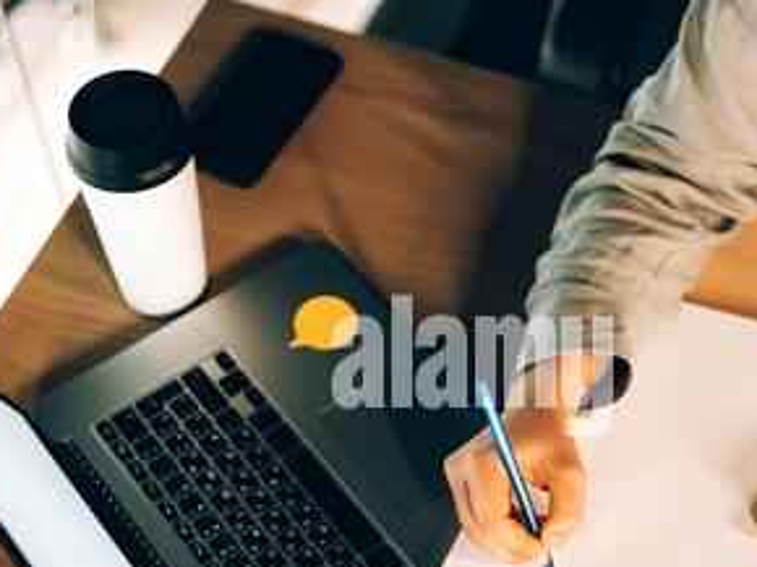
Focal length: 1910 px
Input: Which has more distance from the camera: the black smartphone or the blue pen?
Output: The black smartphone.
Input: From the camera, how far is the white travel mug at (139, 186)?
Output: Approximately 41.7in.
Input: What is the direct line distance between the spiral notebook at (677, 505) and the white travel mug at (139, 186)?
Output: Approximately 13.8in.
